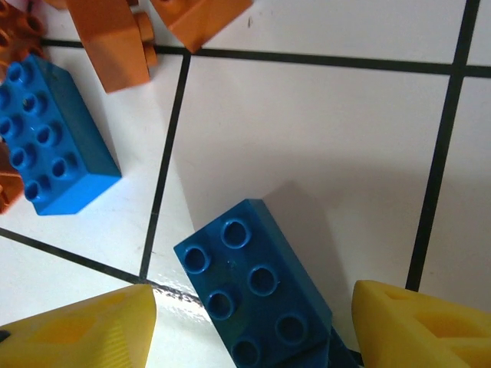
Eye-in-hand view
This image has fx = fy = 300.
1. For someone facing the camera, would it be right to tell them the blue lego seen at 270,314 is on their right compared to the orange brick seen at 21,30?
No
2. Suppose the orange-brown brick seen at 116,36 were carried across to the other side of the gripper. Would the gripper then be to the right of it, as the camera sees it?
No
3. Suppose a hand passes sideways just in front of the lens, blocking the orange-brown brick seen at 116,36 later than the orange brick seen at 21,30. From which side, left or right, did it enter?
Left
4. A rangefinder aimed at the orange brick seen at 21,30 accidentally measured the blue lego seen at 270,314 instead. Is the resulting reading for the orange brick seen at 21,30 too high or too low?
Too low
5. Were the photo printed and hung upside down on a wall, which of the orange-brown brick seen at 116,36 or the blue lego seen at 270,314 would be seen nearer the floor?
The orange-brown brick
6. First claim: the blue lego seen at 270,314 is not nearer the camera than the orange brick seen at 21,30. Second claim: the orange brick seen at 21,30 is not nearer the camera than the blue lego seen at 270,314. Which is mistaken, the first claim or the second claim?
The first claim
